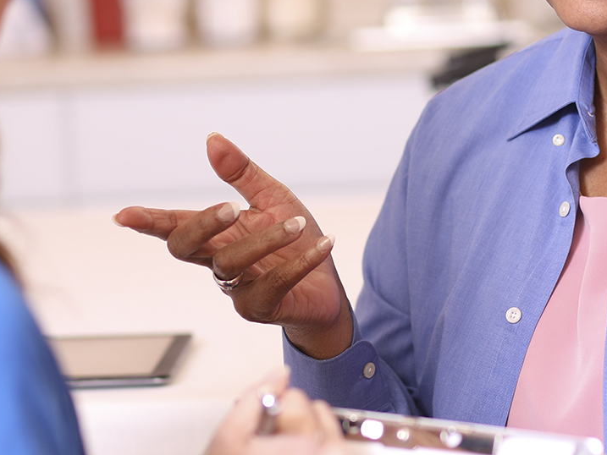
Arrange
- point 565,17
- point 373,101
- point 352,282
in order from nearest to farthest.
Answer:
1. point 565,17
2. point 352,282
3. point 373,101

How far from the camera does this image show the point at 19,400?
0.60 metres

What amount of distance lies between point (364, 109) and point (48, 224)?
112cm

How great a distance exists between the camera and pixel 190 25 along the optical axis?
142 inches

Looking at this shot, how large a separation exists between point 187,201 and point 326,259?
6.11 ft

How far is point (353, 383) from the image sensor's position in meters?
1.30

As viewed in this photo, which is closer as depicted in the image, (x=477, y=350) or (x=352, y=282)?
(x=477, y=350)

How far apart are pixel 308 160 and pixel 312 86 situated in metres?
0.17

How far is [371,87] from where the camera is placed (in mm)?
2920

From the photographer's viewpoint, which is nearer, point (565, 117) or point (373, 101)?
point (565, 117)

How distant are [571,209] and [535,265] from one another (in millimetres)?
65

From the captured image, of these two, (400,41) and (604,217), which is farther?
(400,41)

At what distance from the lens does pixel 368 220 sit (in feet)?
6.03

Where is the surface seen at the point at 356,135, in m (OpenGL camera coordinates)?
(0.12, 0.21, -2.95)

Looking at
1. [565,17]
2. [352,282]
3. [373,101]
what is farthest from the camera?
[373,101]

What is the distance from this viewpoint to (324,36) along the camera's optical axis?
139 inches

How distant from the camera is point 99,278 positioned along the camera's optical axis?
1687 millimetres

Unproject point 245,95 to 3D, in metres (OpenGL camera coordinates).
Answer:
(-0.13, 0.30, -3.00)

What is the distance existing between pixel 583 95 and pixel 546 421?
330 mm

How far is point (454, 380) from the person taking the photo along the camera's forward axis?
4.24ft

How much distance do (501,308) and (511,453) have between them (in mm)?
505

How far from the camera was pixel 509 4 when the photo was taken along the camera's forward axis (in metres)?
3.50

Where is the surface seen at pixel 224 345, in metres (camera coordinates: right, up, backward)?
(-0.08, -0.13, -1.42)
